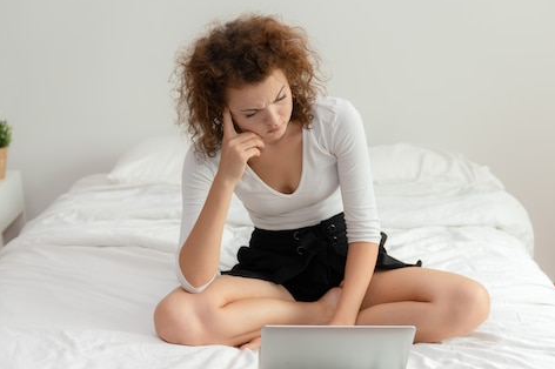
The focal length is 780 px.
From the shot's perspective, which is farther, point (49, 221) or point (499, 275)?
point (49, 221)

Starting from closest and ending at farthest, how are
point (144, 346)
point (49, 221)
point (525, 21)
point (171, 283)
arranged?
point (144, 346) → point (171, 283) → point (49, 221) → point (525, 21)

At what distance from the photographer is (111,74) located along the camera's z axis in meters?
2.98

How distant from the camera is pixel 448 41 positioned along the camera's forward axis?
293 cm

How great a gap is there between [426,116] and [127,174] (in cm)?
116

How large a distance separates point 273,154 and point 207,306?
0.39 metres

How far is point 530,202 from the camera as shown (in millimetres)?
3062

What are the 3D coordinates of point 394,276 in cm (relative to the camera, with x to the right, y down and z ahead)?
(26, 21, 174)

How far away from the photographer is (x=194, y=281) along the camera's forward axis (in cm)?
166

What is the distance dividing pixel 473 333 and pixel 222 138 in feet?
2.25

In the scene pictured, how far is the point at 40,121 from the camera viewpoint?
9.90 ft

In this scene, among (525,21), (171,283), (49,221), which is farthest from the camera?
(525,21)

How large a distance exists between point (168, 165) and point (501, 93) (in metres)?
1.29

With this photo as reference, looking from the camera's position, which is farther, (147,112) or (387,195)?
(147,112)

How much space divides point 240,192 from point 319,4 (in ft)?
4.35

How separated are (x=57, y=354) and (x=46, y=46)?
1.72 meters

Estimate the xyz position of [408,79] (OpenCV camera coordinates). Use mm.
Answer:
(500, -401, 2973)

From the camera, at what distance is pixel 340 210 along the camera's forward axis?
192cm

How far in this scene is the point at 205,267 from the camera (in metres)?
1.66

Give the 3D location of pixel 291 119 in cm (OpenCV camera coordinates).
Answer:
(3, -15, 179)

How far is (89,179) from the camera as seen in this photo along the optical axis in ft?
9.28

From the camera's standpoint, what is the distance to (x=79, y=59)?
2962 millimetres

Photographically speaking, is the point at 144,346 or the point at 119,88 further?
the point at 119,88
